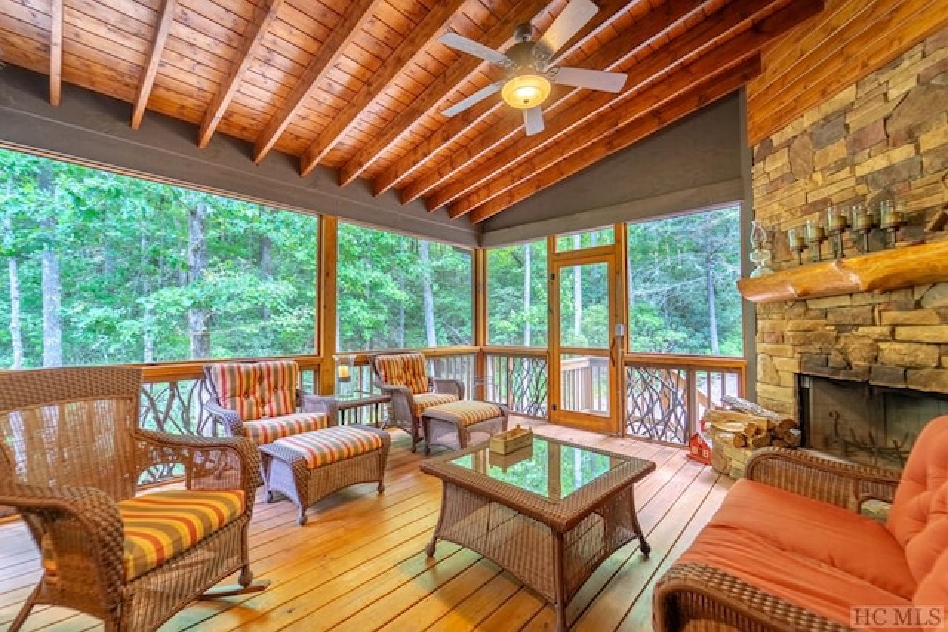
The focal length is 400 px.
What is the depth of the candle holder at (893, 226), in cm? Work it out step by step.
Edges: (890, 200), (893, 246)
Physical span: about 27.9 cm
Span in pixels = sqrt((893 - 890)^2 + (246 - 200)^2) = 46 px
Distance = focal length * physical span / span in pixels = 400 * 27.9 / 46 = 242.6 cm
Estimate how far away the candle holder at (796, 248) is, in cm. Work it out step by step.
Edges: (794, 227), (800, 264)
Physical span: about 28.7 cm
Span in pixels = sqrt((800 - 794)^2 + (264 - 227)^2) = 37 px
Distance = focal length * physical span / span in pixels = 400 * 28.7 / 37 = 310.3 cm
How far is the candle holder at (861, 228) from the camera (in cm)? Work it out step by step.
Edges: (861, 204), (863, 252)
Physical span: about 30.7 cm
Span in pixels = sqrt((863 - 861)^2 + (252 - 204)^2) = 48 px
Distance = focal length * physical span / span in pixels = 400 * 30.7 / 48 = 255.8 cm
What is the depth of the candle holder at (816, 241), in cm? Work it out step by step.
Edges: (813, 220), (817, 261)
Physical span: about 29.8 cm
Span in pixels = sqrt((817 - 813)^2 + (261 - 220)^2) = 41 px
Distance = focal length * physical span / span in pixels = 400 * 29.8 / 41 = 290.7 cm
